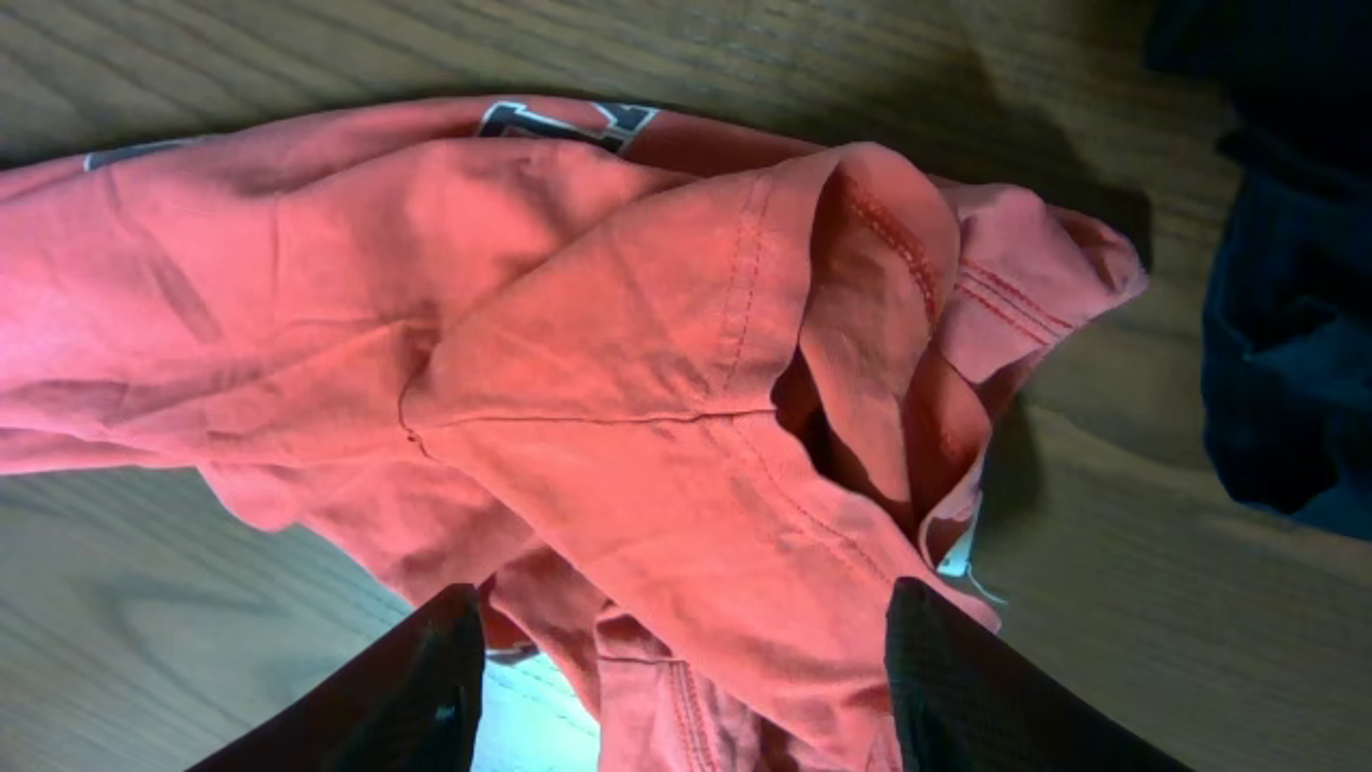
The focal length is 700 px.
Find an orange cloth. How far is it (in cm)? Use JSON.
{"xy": [494, 346], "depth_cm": 20.8}
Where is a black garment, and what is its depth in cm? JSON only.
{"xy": [1283, 50], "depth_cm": 15.0}
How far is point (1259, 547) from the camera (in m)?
0.216
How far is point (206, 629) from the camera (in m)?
0.322
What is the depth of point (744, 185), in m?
0.175
